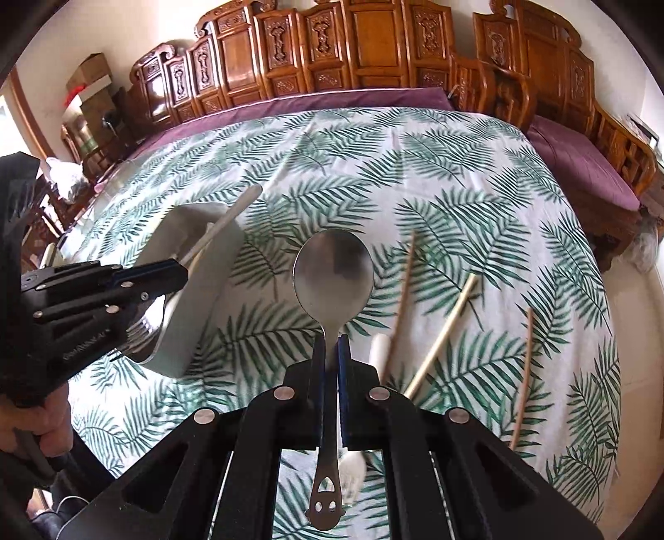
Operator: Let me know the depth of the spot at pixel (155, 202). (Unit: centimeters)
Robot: 43.5 centimeters
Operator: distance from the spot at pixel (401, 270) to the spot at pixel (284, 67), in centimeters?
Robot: 125.1 centimeters
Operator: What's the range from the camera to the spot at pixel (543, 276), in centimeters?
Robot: 21.8 centimeters
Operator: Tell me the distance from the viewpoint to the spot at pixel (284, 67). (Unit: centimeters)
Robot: 90.9 centimeters
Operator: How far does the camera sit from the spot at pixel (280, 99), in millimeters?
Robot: 967 millimeters
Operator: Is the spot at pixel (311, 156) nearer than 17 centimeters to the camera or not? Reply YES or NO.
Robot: NO
